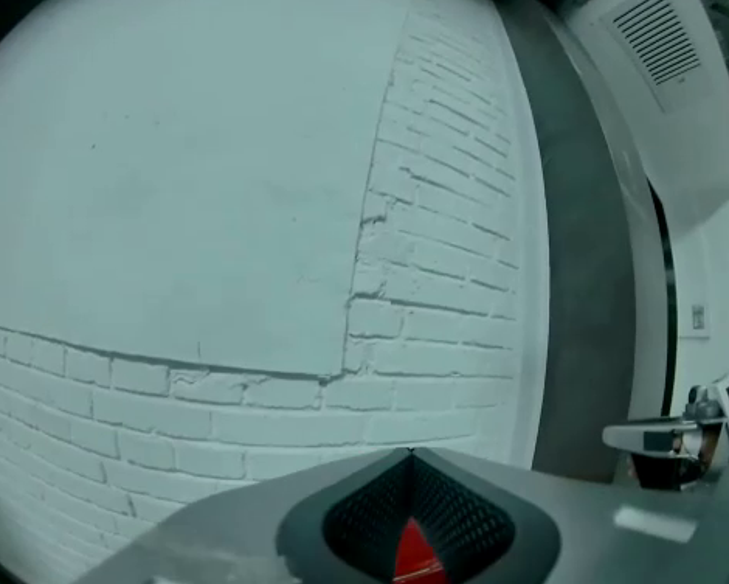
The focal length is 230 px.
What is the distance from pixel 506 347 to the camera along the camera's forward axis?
0.426 metres

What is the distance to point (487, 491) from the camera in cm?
5.4

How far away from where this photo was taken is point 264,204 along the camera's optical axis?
0.354 metres

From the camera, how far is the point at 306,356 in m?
0.337

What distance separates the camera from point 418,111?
45.2 centimetres

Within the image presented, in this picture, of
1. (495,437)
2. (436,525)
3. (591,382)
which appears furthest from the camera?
(495,437)

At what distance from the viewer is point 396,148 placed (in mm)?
424

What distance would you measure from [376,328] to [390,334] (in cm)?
2.6

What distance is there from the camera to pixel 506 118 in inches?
20.80

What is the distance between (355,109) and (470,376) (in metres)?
0.568

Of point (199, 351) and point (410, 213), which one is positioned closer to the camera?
point (199, 351)

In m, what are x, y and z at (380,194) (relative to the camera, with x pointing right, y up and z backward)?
(0.026, 0.171, -0.402)

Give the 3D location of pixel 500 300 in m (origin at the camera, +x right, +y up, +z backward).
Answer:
(0.280, -0.013, -0.437)

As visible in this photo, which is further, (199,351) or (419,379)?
(419,379)

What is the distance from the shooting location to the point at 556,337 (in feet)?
1.304

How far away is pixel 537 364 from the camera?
0.412 meters

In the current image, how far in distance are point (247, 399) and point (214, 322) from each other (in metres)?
0.122

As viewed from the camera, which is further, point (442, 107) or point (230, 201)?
point (442, 107)

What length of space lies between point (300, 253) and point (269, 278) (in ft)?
0.193

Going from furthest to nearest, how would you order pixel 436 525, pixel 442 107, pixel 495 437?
pixel 442 107
pixel 495 437
pixel 436 525

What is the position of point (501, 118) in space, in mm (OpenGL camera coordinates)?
(362, 501, -523)

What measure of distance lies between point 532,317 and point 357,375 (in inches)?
15.70

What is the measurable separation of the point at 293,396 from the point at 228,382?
0.099 meters
